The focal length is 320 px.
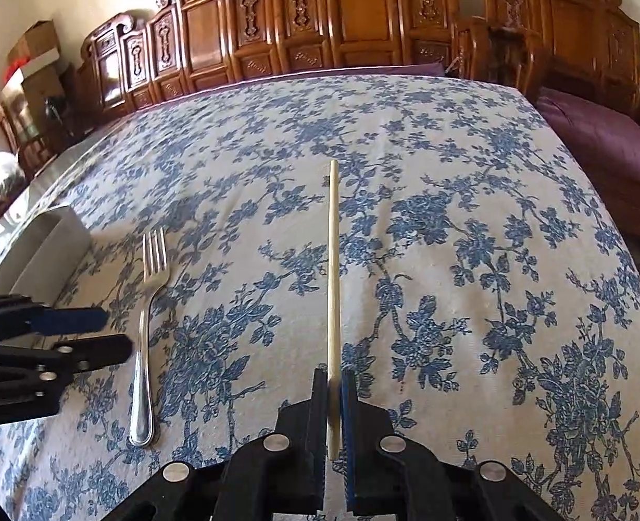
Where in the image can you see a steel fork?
(145,324)

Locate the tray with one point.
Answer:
(48, 241)

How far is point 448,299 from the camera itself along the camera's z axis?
184mm

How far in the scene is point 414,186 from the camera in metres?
0.269

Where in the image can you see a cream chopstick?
[333,262]

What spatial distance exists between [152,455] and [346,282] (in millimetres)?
162

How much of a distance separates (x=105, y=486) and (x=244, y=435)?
0.349 ft

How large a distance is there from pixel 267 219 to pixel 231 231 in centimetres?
3.2

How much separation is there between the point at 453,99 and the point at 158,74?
152.0cm

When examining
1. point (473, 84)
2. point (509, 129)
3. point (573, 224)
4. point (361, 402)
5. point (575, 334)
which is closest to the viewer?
point (361, 402)

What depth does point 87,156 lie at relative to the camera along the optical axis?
61.2 centimetres

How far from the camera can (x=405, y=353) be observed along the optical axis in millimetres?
166

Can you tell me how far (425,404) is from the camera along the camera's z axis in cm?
14.3

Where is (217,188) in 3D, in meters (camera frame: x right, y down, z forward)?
(-0.107, -0.078, 0.322)

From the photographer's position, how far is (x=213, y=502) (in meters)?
0.059

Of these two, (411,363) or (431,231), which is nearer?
(411,363)

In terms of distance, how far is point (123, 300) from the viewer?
234 mm

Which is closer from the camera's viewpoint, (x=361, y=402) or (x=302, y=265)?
(x=361, y=402)

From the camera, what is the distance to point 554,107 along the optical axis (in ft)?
2.005

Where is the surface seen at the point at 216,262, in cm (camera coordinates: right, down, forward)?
(-8.1, 0.0, 24.2)
